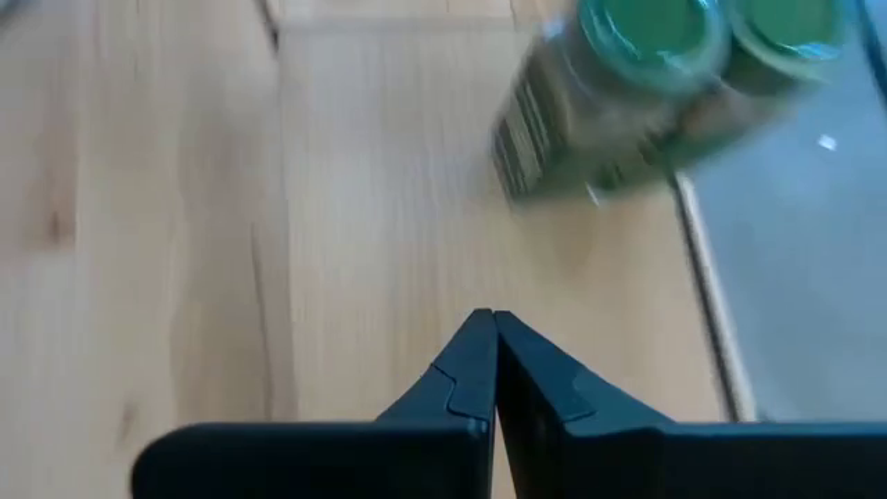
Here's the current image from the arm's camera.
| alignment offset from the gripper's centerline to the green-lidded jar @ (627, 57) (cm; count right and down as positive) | (+3.8, -6.3) |
